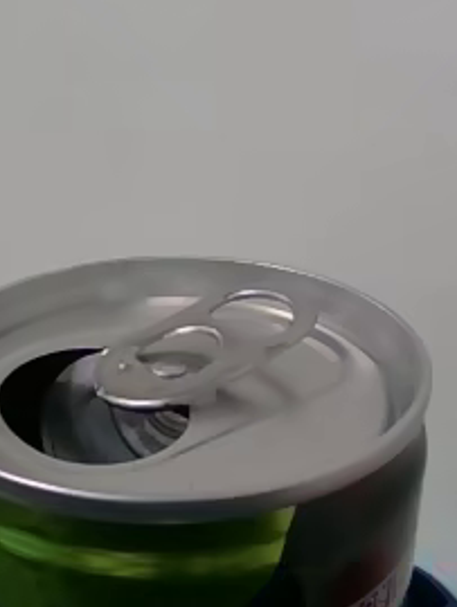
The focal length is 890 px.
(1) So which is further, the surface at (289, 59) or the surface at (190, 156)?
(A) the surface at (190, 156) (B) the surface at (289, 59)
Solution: A
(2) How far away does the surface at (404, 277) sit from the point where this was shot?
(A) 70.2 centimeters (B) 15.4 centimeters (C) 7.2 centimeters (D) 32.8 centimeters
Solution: D
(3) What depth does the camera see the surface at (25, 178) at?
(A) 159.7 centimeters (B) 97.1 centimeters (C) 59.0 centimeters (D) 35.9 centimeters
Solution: C
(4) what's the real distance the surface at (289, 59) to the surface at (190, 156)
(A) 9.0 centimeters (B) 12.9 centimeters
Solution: A
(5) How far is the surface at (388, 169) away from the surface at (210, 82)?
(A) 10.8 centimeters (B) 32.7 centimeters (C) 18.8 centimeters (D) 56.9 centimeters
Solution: A
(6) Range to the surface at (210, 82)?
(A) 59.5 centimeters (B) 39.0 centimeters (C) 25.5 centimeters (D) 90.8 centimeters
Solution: B
